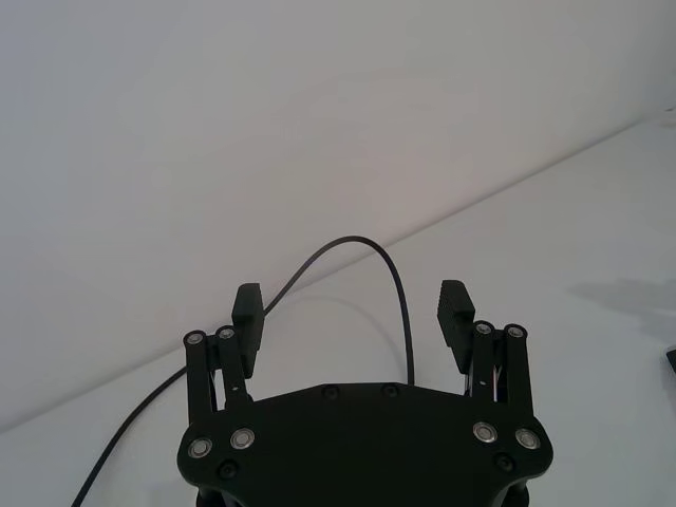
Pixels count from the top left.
Identify the one closer to the camera: point (x=166, y=365) or point (x=62, y=130).
point (x=62, y=130)
Identify the one closer to the camera: point (x=493, y=128) or point (x=409, y=485).
point (x=409, y=485)
Identify the one closer to the camera: point (x=648, y=415) or point (x=72, y=227).
point (x=648, y=415)
Please report the distance between the lens and point (x=198, y=166). [centimetres] A rough figure will do. Say it as you would aloud.
thirty-eight centimetres
How far apart, point to point, are point (x=648, y=415) and point (x=62, y=130) (centimetres)? A rough figure will do. Say it as you would aloud.
forty-eight centimetres
how far is point (x=166, y=365) from point (x=72, y=227) in real life
[centimetres] A rough figure will do. Say it as you would aloud.
seventeen centimetres
